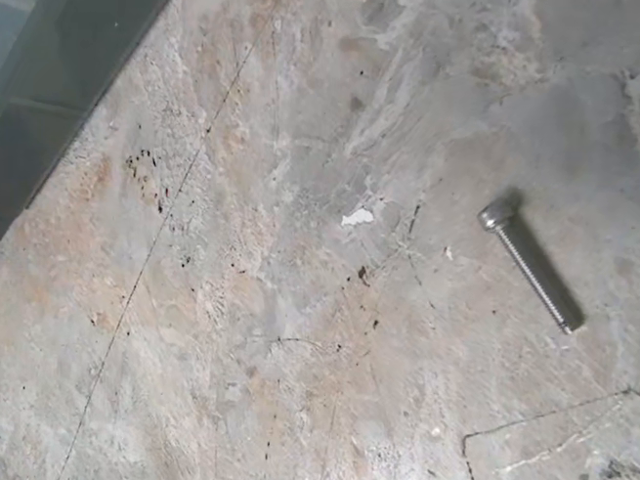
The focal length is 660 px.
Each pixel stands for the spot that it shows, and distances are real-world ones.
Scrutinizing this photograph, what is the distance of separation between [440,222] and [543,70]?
0.145ft

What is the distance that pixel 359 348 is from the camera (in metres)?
0.207

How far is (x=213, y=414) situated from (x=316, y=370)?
5.2 cm

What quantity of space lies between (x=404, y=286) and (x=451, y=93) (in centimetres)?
5.2

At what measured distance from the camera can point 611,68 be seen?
16.8cm

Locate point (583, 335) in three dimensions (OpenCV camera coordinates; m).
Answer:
(0.063, 0.022, 0.170)

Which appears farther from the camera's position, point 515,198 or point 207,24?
point 207,24

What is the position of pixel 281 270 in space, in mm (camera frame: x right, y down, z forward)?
(-14, 10, 226)

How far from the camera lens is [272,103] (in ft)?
0.752

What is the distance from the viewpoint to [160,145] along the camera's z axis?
0.265 metres

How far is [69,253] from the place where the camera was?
0.994ft

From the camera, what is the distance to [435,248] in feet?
0.632

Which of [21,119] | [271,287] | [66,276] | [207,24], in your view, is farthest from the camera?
[66,276]

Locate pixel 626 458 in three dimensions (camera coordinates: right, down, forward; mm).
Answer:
(71, 48, 163)

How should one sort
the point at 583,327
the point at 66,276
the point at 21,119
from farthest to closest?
the point at 66,276 > the point at 21,119 > the point at 583,327

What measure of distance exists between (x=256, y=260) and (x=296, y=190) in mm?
28

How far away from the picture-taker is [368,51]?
0.207m

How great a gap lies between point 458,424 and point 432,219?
54mm

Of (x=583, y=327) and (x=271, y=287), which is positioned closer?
(x=583, y=327)

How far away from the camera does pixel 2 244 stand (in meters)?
0.345

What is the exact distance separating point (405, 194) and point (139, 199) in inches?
4.95

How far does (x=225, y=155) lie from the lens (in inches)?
9.55

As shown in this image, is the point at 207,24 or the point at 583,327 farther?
the point at 207,24
